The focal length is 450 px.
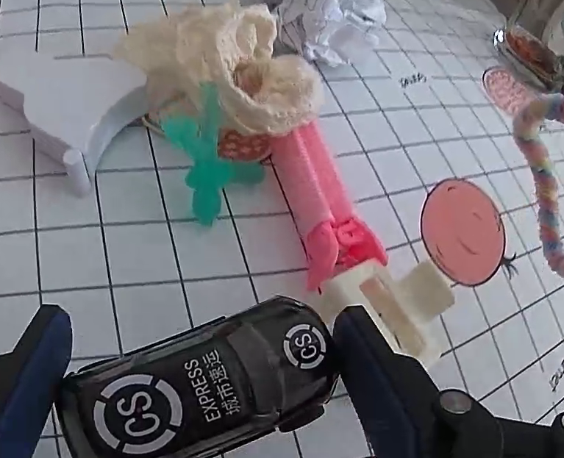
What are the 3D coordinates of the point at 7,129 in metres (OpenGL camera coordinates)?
(-0.137, 0.049, -0.193)

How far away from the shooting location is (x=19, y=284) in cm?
16.0

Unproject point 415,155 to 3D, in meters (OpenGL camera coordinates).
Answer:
(0.082, 0.043, -0.264)

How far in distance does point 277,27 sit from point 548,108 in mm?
163

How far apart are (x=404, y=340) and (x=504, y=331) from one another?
0.085 metres

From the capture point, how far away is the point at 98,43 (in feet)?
0.793

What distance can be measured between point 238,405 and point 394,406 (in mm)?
33

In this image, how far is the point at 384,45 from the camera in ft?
1.053

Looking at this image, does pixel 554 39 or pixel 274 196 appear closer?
pixel 274 196

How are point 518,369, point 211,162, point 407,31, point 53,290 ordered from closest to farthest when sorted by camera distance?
point 53,290 < point 211,162 < point 518,369 < point 407,31

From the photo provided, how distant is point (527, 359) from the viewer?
21.4 cm

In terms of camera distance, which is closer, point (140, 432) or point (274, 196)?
point (140, 432)

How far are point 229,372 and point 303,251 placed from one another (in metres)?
0.116

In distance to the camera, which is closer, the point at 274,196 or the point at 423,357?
the point at 423,357

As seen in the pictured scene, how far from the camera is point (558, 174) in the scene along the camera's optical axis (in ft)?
1.009

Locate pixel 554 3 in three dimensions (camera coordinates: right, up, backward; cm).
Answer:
(29.1, 21.6, -35.9)

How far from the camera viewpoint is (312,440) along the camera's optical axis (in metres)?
0.165

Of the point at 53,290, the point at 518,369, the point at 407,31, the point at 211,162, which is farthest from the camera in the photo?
the point at 407,31

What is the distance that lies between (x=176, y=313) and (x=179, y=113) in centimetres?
9.9

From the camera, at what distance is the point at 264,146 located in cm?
22.2

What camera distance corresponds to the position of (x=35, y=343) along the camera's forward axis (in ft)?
0.284

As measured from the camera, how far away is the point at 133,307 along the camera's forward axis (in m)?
0.171

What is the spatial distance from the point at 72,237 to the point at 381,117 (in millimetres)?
193
